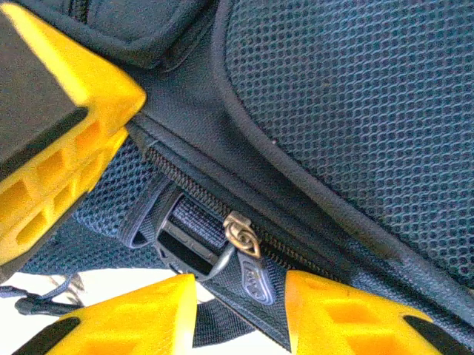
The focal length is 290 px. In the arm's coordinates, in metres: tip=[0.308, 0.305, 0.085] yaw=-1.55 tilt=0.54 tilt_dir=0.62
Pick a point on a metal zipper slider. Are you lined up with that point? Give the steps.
Metal zipper slider: pixel (241, 234)
Spot straight below the gripper: (245, 282)
Offset right in the picture ≈ 0.001 m
Offset up in the picture ≈ 0.017 m
Picture right, in the arm's axes = (cos(yaw), sin(yaw)) = (cos(-1.55), sin(-1.55)) = (0.021, -1.000)
Picture up, in the arm's axes = (-sin(yaw), cos(yaw)) = (1.000, 0.021)
Move = offset right · picture right + offset up · picture up = 0.001 · (0.021, -1.000) + 0.017 · (1.000, 0.021) = (0.017, -0.001) m
Target = tip + move = (0.308, 0.305) + (0.017, -0.001) = (0.325, 0.304) m
Length of the move = √(0.017² + (-0.001)²) = 0.017 m
Lined up (within 0.02 m)? 0.017 < 0.02, so yes
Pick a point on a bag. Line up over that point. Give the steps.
Bag: pixel (315, 118)
Spot straight below the gripper: (245, 282)
Offset right in the picture ≈ 0.025 m
Offset up in the picture ≈ 0.051 m
Picture right, in the arm's axes = (cos(yaw), sin(yaw)) = (cos(-1.55), sin(-1.55)) = (0.021, -1.000)
Picture up, in the arm's axes = (-sin(yaw), cos(yaw)) = (1.000, 0.021)
Move = offset right · picture right + offset up · picture up = 0.025 · (0.021, -1.000) + 0.051 · (1.000, 0.021) = (0.052, -0.024) m
Target = tip + move = (0.308, 0.305) + (0.052, -0.024) = (0.360, 0.281) m
Length of the move = √(0.052² + (-0.024)²) = 0.057 m
Already lined up (within 0.02 m)? 0.057 ≥ 0.02, so no
